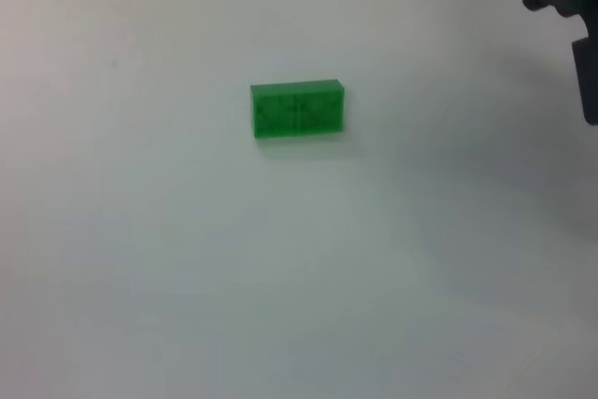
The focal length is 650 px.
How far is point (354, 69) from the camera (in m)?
0.24
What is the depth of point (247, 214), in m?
0.22
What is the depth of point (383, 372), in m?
0.20
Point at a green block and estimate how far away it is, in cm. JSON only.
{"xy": [294, 108], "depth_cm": 22.2}
